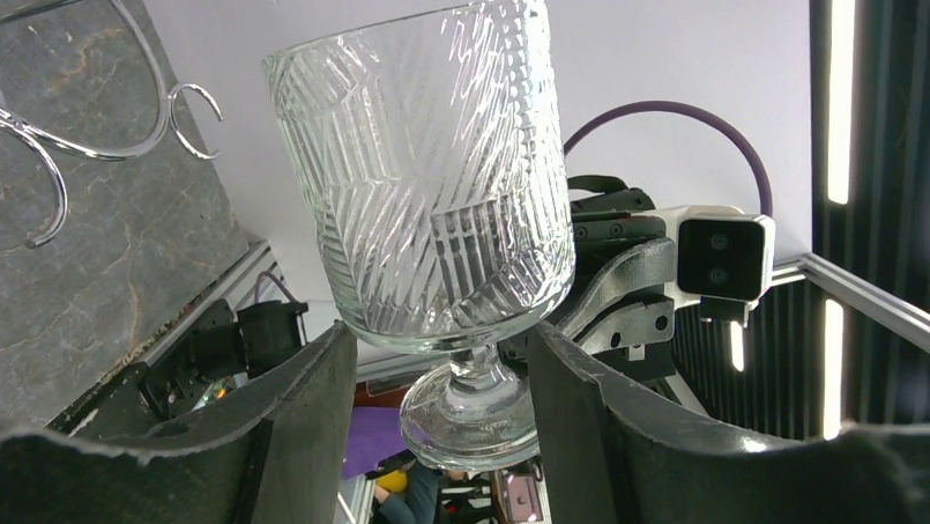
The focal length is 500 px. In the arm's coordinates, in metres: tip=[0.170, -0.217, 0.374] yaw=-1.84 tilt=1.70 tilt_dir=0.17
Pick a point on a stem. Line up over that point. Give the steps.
Stem: pixel (480, 369)
Where the gripper would land: left of the image
Offset right in the image ≈ 0.019 m
Offset up in the image ≈ -0.001 m
Image right, in the arm's axes = (cos(yaw), sin(yaw)) = (cos(-1.84), sin(-1.84)) = (-0.266, -0.964)
Image up, in the arm's axes = (-sin(yaw), cos(yaw)) = (0.964, -0.266)
Move = offset right * image right + offset up * image up = 0.019 * (-0.266, -0.964) + (-0.001) * (0.964, -0.266) = (-0.006, -0.018) m
Target = tip + move = (0.170, -0.217) + (-0.006, -0.018) = (0.164, -0.235) m
Distance to move = sqrt((-0.006)^2 + (-0.018)^2) = 0.019 m
Already lined up (within 0.02 m)? 0.019 < 0.02, so yes
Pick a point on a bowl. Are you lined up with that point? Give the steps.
Bowl: pixel (436, 178)
Where the gripper would land: left of the image
Offset right in the image ≈ -0.050 m (as if seen from straight overhead; perspective puts the point's pixel right of the landing spot)
Offset up in the image ≈ -0.029 m
Image right, in the arm's axes = (cos(yaw), sin(yaw)) = (cos(-1.84), sin(-1.84)) = (-0.266, -0.964)
Image up, in the arm's axes = (-sin(yaw), cos(yaw)) = (0.964, -0.266)
Move = offset right * image right + offset up * image up = -0.050 * (-0.266, -0.964) + (-0.029) * (0.964, -0.266) = (-0.015, 0.056) m
Target = tip + move = (0.170, -0.217) + (-0.015, 0.056) = (0.155, -0.161) m
Distance to move = sqrt((-0.015)^2 + 0.056^2) = 0.058 m
Lined up (within 0.02 m)? 0.058 >= 0.02, so no
